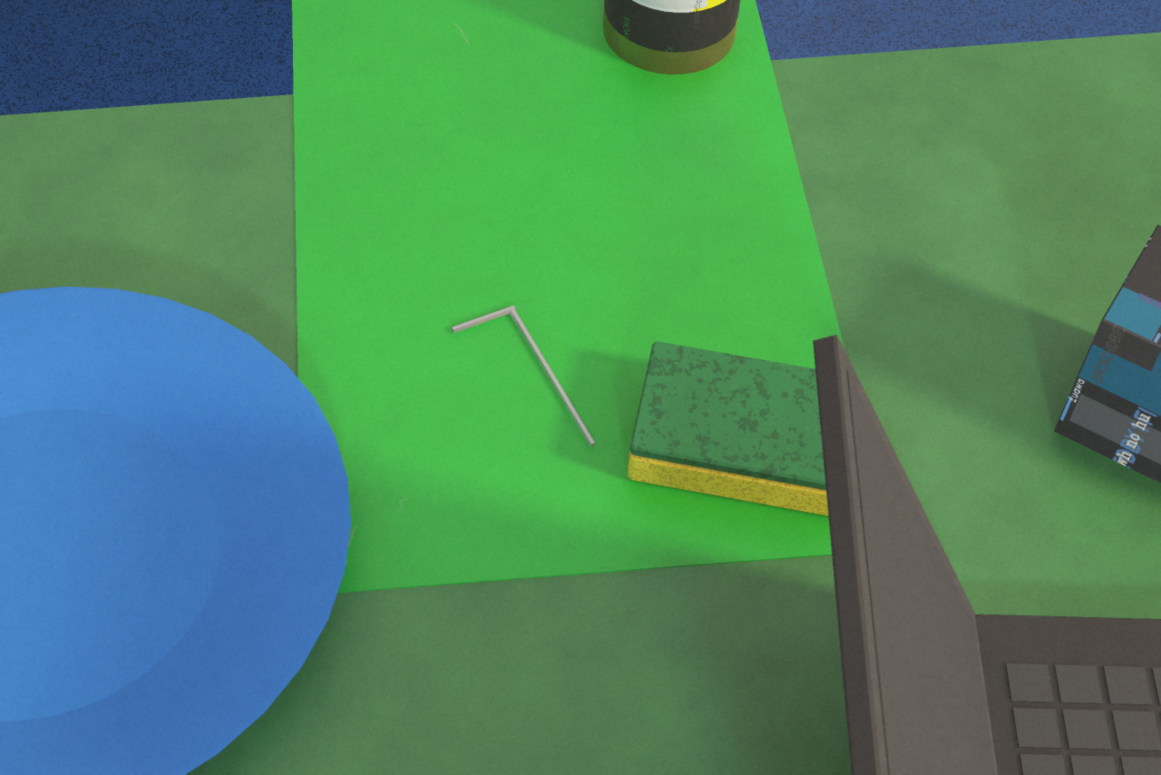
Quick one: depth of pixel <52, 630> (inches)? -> About 26.7 inches.
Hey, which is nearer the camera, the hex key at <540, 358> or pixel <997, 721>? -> Pretty sure it's pixel <997, 721>.
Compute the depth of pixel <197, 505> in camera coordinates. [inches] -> 28.2 inches from the camera.
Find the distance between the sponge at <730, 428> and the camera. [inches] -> It's 28.5 inches away.
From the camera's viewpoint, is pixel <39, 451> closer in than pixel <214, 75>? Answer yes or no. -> Yes
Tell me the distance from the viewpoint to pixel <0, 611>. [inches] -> 26.9 inches or so.
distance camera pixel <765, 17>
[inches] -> Depth: 74.5 inches.
